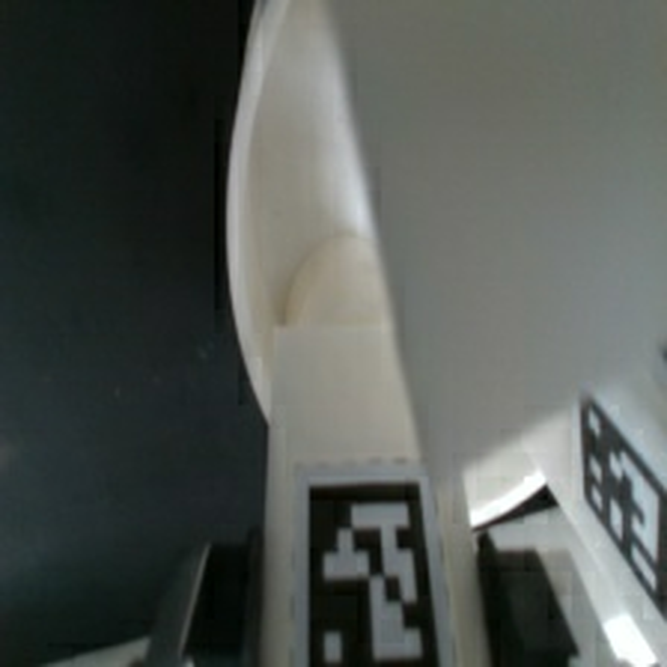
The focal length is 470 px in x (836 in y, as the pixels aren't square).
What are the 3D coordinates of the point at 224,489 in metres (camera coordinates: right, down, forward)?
(-0.039, 0.032, 0.164)

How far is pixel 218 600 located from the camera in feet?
0.243

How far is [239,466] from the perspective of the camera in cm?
16.1

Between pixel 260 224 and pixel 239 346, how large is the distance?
3.2cm

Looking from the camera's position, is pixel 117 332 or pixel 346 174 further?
pixel 117 332

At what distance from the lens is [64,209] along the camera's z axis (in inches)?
5.02

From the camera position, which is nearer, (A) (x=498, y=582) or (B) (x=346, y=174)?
(A) (x=498, y=582)

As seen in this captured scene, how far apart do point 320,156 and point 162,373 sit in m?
0.066

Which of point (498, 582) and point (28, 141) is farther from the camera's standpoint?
point (28, 141)

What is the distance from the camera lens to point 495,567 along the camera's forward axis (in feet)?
0.248

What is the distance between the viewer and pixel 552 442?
0.347 ft

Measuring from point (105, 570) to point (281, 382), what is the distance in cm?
12.5

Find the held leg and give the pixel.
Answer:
[352,388]

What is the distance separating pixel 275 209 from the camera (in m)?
0.121

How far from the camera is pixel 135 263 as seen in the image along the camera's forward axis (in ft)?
0.439

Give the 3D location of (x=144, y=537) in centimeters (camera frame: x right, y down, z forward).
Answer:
(-6.9, 4.2, 16.9)

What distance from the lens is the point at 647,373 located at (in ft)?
0.252

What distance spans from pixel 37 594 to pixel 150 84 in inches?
4.90
